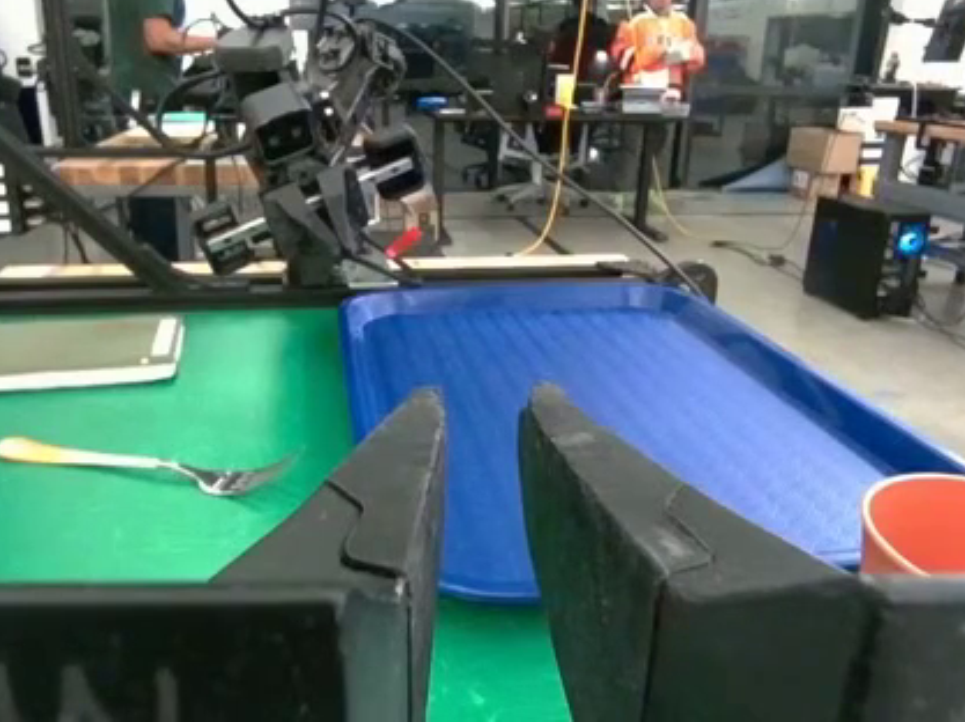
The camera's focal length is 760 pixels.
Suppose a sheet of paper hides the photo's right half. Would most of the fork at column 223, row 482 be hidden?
No
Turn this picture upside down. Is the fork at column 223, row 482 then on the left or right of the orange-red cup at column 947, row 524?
Right
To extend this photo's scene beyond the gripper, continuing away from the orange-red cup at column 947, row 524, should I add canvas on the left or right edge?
Left
